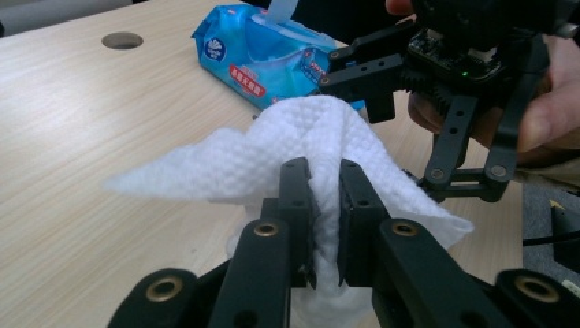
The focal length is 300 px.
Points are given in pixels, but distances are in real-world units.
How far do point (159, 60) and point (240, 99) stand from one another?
0.123 metres

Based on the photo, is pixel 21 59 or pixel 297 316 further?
pixel 21 59

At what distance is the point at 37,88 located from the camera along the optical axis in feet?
1.003

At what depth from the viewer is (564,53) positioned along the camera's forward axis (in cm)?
14.5

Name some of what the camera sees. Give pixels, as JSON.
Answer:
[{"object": "white wipe", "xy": [301, 137]}]

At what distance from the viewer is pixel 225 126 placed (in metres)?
0.314

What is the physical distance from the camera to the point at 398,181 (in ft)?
0.345

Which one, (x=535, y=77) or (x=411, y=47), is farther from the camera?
(x=411, y=47)

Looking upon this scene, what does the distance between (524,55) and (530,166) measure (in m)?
0.108

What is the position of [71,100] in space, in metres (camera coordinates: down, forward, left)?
(-0.066, 0.302, 0.224)

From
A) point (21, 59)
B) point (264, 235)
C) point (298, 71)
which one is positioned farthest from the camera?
point (21, 59)

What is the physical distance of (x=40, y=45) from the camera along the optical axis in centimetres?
35.4

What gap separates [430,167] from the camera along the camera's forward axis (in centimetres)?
13.1

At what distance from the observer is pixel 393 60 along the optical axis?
166 mm

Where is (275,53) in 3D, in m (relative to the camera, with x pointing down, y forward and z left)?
(-0.114, 0.306, 0.015)

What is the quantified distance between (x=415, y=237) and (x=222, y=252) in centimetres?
18.2

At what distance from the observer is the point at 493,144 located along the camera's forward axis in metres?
0.125

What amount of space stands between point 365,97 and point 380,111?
25 millimetres
